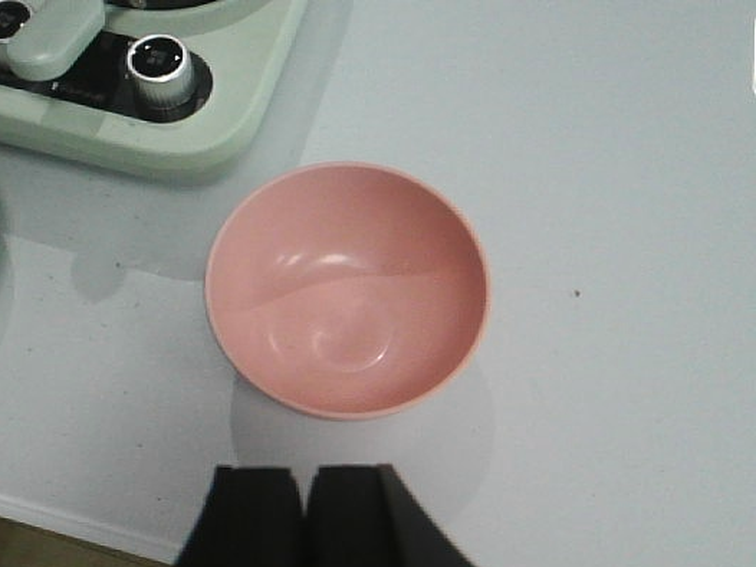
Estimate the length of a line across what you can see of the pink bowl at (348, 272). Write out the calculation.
Physical span ≈ 13.4 cm
Opposite edges: (206, 290), (487, 290)
Span in the image = 487 − 206 = 281 px
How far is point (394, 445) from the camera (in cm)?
36.7
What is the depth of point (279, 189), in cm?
35.8
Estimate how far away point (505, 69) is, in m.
0.46
